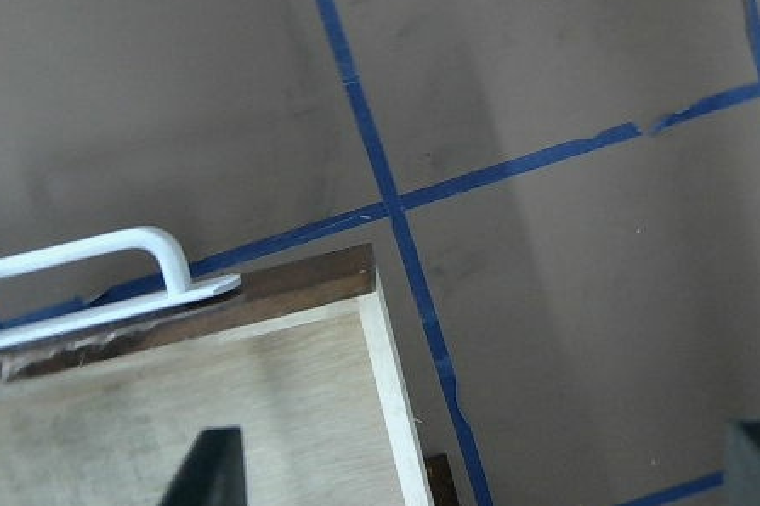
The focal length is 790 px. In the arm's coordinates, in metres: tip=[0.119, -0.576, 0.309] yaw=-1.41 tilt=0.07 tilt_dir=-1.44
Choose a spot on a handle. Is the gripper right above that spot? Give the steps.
Handle: pixel (153, 240)
Going straight down, the gripper lands at: (405, 200)
Offset right in the image ~ -0.108 m
Offset up in the image ~ 0.009 m, after correcting for the viewing angle (in raw pixels, the point is below the landing spot)
Image right, in the arm's axes = (cos(yaw), sin(yaw)) = (cos(-1.41), sin(-1.41)) = (0.160, -0.987)
Image up, in the arm's axes = (-sin(yaw), cos(yaw)) = (0.987, 0.160)
Move = offset right * image right + offset up * image up = -0.108 * (0.160, -0.987) + 0.009 * (0.987, 0.160) = (-0.008, 0.108) m
New position = tip + move = (0.119, -0.576) + (-0.008, 0.108) = (0.111, -0.468) m
Length of the move = sqrt((-0.008)**2 + 0.108**2) = 0.108 m
Lined up (within 0.02 m)? 0.108 >= 0.02, so no
